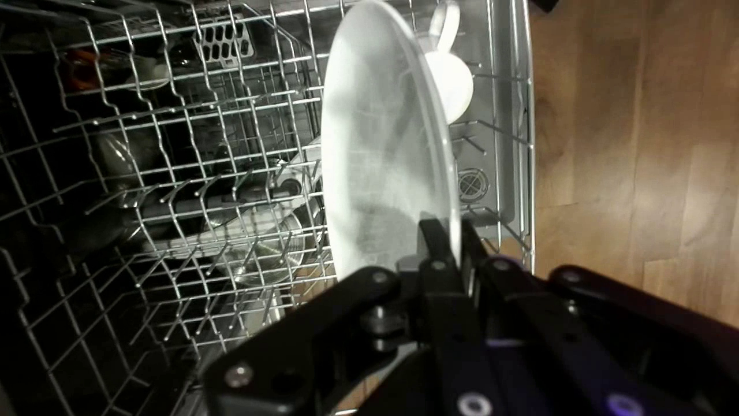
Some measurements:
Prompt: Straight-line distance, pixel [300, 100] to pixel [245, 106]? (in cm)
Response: Approximately 7.6 cm.

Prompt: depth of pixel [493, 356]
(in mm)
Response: I'd say 91 mm.

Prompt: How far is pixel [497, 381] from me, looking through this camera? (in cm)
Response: Pixel [497, 381] sits about 7.6 cm away.

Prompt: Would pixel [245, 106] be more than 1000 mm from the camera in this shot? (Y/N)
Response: N.

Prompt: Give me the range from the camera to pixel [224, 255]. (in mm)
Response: Roughly 592 mm.

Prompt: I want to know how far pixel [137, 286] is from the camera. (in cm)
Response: Pixel [137, 286] sits about 58.8 cm away.

